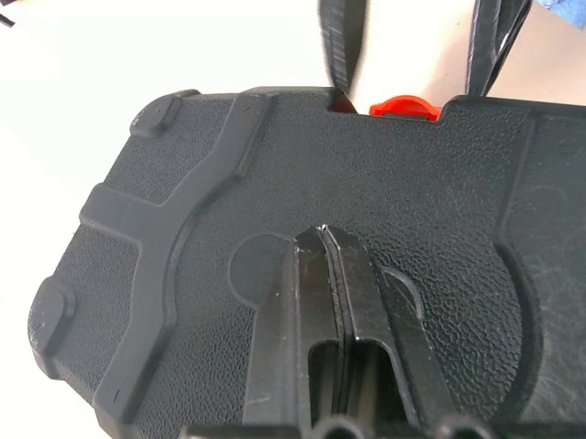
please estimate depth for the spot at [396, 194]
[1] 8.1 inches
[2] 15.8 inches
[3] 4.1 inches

3

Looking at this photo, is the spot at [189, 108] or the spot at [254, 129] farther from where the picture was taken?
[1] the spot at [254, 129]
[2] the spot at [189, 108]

2

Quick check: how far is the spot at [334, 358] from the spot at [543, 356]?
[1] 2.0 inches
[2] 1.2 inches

1

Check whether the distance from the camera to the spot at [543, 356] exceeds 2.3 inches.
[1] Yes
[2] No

1

